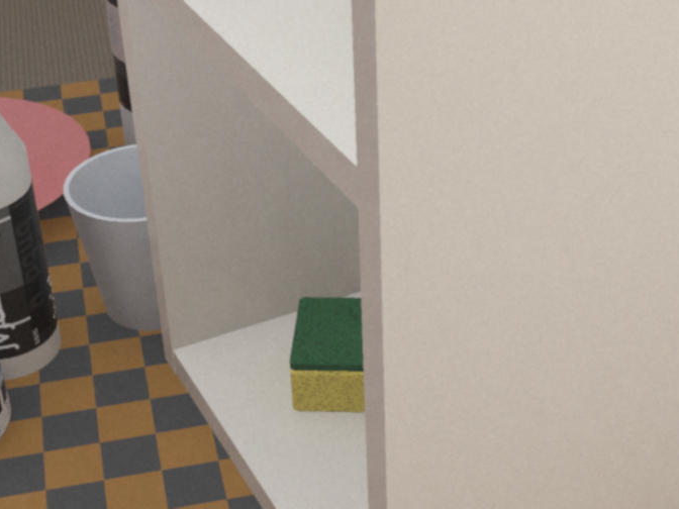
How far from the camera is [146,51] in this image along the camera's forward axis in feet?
2.227

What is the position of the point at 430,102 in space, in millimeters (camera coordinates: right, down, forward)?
(29, -48, 436)

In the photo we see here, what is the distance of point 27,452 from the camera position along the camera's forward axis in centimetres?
73.4

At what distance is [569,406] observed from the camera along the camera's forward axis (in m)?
0.540

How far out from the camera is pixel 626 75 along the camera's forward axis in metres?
0.468

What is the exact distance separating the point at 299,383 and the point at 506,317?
0.774 ft

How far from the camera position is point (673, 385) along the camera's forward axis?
22.17 inches

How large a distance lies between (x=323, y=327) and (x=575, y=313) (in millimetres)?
239

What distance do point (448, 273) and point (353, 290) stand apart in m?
0.343

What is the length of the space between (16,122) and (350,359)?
1.390 ft

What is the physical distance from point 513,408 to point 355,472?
7.10 inches

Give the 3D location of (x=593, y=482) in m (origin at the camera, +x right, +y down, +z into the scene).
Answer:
(0.105, 0.095, 0.571)

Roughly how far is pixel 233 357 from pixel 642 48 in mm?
369

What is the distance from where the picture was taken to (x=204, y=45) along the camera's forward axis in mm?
571

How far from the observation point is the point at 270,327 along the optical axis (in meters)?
0.793

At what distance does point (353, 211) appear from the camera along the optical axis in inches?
31.01

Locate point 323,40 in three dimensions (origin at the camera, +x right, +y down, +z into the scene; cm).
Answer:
(-0.6, -8.4, 54.1)

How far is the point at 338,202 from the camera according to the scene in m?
0.780
